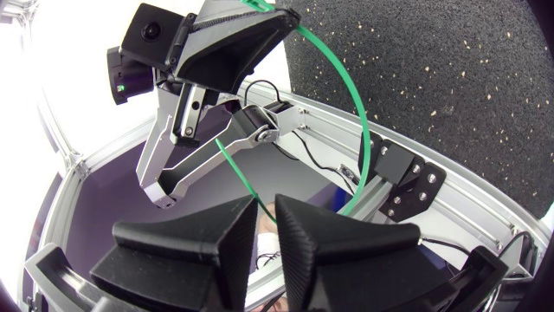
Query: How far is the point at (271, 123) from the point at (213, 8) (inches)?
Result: approx. 13.1 inches
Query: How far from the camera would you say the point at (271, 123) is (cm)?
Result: approx. 42.5 centimeters
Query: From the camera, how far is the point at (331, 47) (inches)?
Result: approx. 11.7 inches
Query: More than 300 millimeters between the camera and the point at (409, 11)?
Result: no
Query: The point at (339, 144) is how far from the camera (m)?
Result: approx. 0.372 meters
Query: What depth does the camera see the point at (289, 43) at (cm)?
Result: approx. 38.4 centimeters
